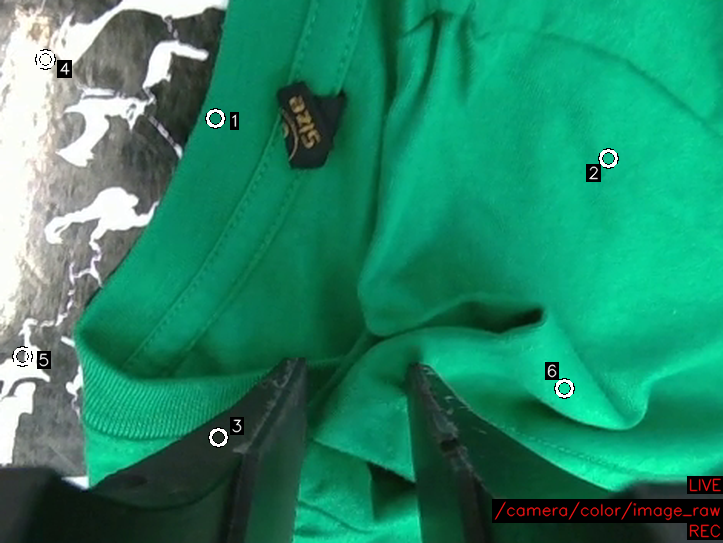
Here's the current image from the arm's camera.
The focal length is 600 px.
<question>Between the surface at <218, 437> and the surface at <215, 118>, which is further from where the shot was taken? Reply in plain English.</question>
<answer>Between the surface at <218, 437> and the surface at <215, 118>, the one that lies farther from the camera is the surface at <215, 118>.</answer>
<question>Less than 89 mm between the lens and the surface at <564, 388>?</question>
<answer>no</answer>
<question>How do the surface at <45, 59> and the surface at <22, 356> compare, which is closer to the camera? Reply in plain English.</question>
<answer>Of the surface at <45, 59> and the surface at <22, 356>, the camera is closer to the surface at <45, 59>.</answer>
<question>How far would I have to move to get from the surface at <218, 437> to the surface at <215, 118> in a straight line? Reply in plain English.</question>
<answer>The surface at <218, 437> and the surface at <215, 118> sit about 68 mm from each other.</answer>
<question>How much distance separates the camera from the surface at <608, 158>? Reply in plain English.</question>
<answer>The depth of the surface at <608, 158> is 147 mm.</answer>
